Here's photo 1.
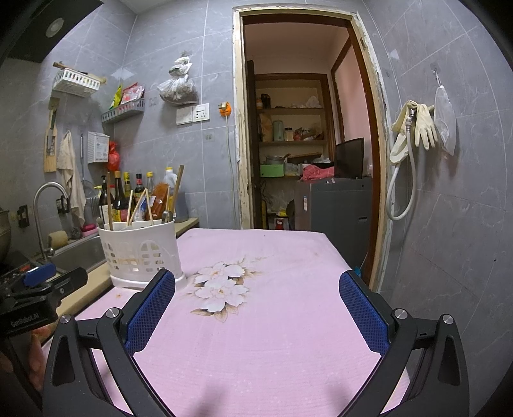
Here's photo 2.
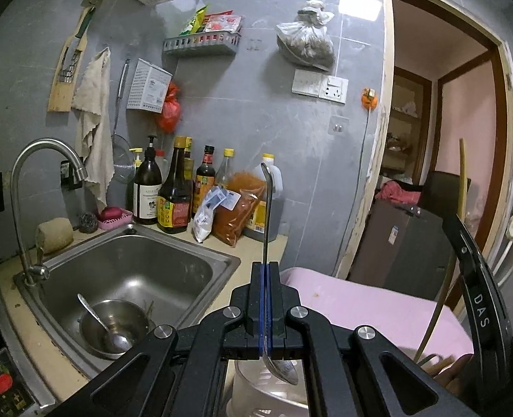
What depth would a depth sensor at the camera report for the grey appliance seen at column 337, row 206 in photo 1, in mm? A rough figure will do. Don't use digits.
one thousand two hundred eight millimetres
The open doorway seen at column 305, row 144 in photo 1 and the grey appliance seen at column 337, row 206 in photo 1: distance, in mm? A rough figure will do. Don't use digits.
one thousand eighty-seven millimetres
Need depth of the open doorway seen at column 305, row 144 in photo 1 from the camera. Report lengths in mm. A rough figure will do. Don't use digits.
two thousand thirty millimetres
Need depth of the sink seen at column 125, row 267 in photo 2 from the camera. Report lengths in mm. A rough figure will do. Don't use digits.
five hundred thirteen millimetres
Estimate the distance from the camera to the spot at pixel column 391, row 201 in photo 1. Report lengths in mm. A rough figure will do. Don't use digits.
seven hundred eighty-two millimetres
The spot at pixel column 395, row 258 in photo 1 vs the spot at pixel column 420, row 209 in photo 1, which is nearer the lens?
the spot at pixel column 420, row 209 in photo 1
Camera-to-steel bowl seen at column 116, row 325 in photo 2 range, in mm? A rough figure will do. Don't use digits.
three hundred sixty-nine millimetres
